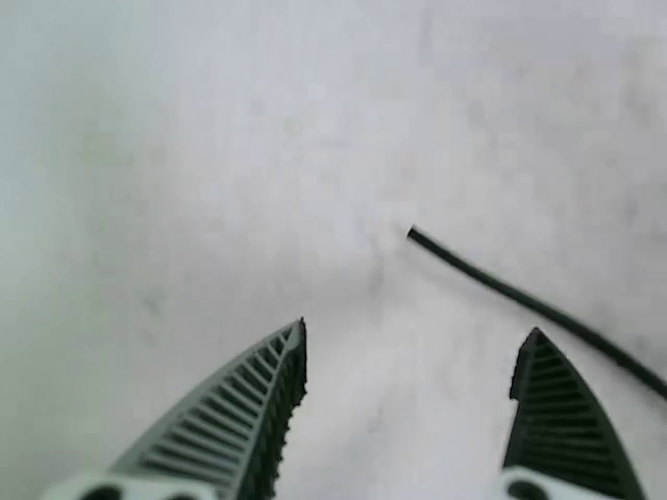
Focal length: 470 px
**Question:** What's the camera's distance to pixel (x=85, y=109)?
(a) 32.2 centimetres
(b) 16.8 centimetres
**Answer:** b

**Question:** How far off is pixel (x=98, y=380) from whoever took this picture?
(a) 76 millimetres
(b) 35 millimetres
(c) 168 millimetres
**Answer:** c

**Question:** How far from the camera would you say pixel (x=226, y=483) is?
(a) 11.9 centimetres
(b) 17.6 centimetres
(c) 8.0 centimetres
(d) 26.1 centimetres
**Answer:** c

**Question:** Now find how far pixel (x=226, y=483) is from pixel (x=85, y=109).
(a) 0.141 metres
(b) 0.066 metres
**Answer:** a

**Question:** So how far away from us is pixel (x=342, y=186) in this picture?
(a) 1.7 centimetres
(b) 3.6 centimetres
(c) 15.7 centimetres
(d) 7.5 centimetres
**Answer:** c

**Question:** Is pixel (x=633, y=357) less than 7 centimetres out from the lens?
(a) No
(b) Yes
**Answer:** a

